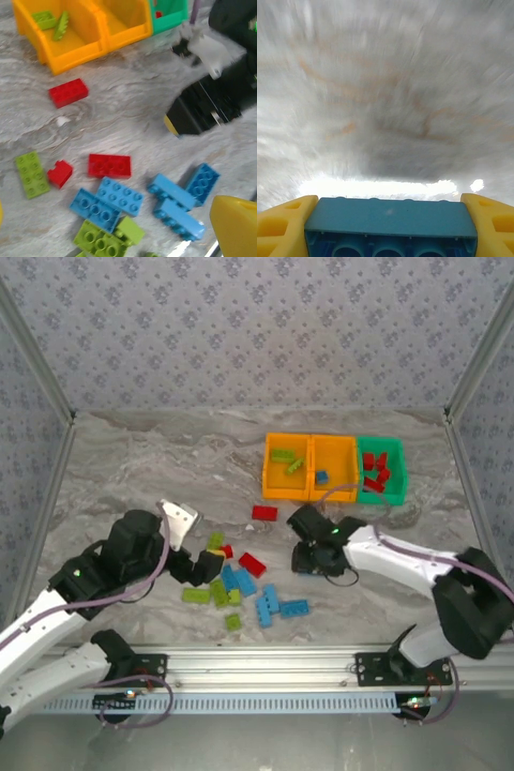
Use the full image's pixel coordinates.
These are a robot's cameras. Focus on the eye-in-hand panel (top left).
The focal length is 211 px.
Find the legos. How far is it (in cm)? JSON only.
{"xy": [113, 196], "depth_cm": 29.1}
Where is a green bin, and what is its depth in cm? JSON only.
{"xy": [170, 21], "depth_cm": 47.5}
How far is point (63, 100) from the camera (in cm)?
35.3
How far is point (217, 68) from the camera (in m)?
0.245
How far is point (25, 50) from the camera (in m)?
0.418
